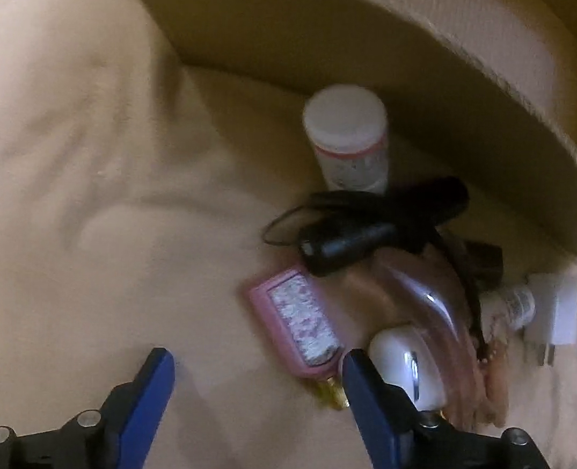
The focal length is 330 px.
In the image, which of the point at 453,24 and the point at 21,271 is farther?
the point at 453,24

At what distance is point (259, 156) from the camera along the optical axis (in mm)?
118

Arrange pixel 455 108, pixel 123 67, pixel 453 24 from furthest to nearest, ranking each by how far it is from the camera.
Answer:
pixel 453 24, pixel 123 67, pixel 455 108

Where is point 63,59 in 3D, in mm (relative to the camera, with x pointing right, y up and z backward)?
(-94, 80, -104)

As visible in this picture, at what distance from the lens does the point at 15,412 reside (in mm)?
87

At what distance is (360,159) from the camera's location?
0.319 ft

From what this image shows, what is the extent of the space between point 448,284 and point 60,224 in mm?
146

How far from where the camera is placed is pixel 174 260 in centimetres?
10.9

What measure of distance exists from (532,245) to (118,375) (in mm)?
209

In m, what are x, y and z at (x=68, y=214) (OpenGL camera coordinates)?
(-0.080, 0.009, -0.101)

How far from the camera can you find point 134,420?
0.226 ft

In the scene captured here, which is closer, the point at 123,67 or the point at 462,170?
the point at 123,67

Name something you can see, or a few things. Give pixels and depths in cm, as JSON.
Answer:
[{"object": "box", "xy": [423, 35], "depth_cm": 6.1}, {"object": "white pill bottle", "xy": [347, 137], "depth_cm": 9.1}, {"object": "pink case", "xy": [296, 324], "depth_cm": 11.3}, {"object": "white earbud case", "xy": [404, 365], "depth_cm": 10.8}]

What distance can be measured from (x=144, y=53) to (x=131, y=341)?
113 millimetres

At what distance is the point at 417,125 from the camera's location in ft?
0.370

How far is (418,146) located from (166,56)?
111 millimetres

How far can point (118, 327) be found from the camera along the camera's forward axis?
10.2 centimetres

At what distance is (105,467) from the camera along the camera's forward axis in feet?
0.171
